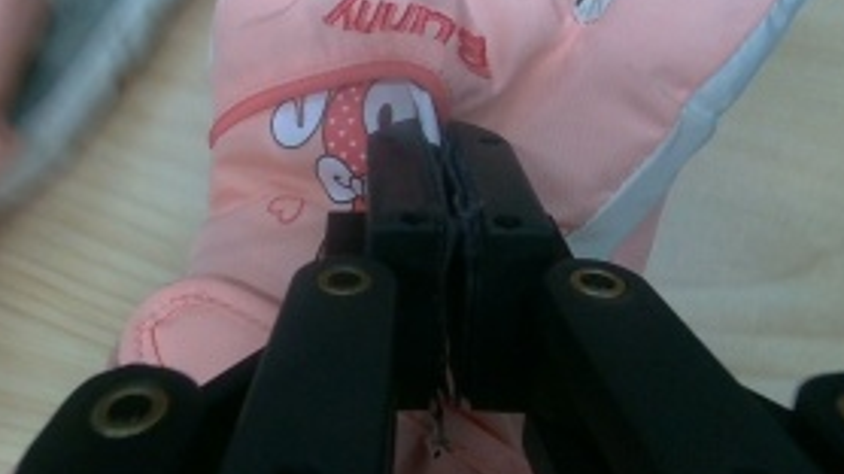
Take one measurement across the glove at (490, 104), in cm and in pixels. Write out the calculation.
Real size ≈ 10.9 cm
Edge pixels: (216, 28), (684, 159)
Size in pixels = sqrt((684 - 216)^2 + (159 - 28)^2) = 486 px
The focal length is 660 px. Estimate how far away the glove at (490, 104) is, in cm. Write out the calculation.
Distance from the camera = focal length * real size / size in pixels = 660 * 10.9 / 486 = 14.8 cm
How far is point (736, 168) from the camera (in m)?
0.197
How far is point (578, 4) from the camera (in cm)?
13.7
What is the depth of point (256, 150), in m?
0.143
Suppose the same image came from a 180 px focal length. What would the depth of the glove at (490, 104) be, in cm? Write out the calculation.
Distance from the camera = focal length * real size / size in pixels = 180 * 10.9 / 486 = 4.0 cm
